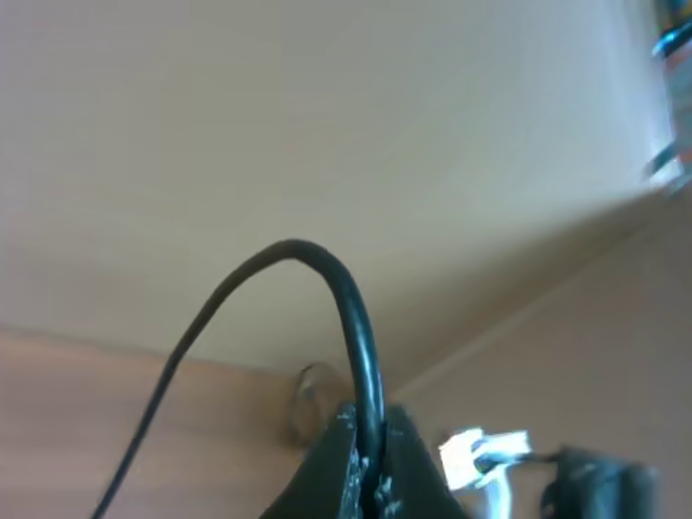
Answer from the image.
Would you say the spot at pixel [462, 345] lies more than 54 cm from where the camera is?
Yep.
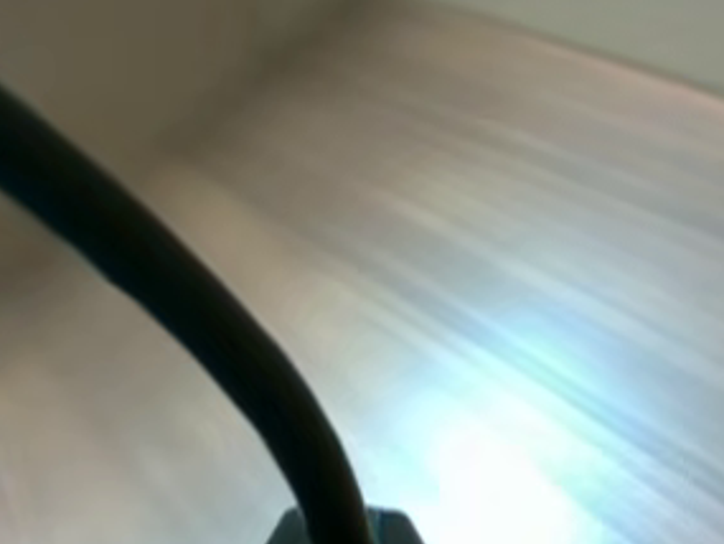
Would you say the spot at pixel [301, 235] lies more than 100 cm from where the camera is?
Nope.
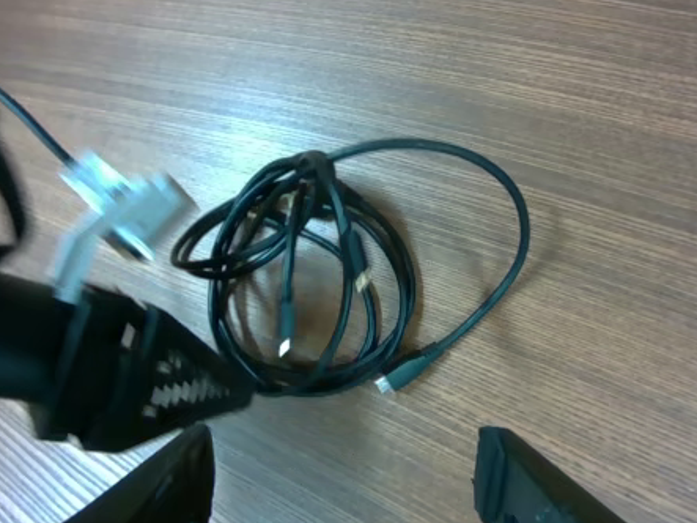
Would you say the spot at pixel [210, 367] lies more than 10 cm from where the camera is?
Yep.
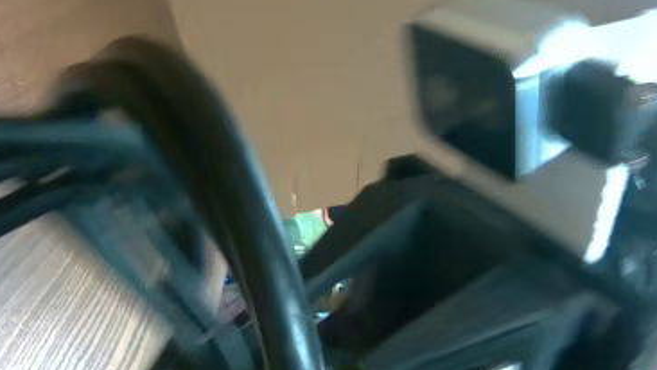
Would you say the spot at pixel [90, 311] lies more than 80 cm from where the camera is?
Nope.
